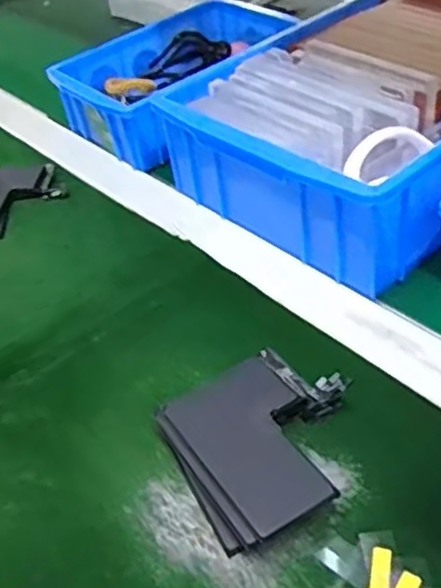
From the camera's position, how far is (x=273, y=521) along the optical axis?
315 millimetres

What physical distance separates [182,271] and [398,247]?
0.451 feet

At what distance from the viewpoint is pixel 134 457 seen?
1.218 feet

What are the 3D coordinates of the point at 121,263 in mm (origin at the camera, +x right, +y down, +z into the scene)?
(-69, -21, 498)

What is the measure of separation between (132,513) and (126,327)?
0.435 feet

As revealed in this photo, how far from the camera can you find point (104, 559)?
12.95 inches

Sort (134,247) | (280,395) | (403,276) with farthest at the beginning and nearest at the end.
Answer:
(134,247)
(403,276)
(280,395)

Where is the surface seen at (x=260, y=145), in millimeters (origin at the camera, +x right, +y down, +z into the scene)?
(24, -90, 439)

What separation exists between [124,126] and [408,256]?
0.256 metres

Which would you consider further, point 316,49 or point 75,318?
point 316,49

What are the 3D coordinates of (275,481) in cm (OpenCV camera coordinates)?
(2.4, 8.4, 32.8)

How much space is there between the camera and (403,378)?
40.1cm

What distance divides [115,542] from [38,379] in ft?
0.407

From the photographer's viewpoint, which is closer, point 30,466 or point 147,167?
point 30,466

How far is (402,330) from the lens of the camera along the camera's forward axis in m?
0.423

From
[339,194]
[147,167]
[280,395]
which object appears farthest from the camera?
[147,167]

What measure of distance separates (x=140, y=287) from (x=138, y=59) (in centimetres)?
29.8

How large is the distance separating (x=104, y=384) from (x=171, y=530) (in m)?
0.104

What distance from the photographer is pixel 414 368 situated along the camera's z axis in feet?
1.332

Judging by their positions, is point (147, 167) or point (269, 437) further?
point (147, 167)

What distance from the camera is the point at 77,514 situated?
1.144ft

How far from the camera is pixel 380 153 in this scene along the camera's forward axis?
1.485 ft

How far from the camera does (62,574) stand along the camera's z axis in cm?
32.5
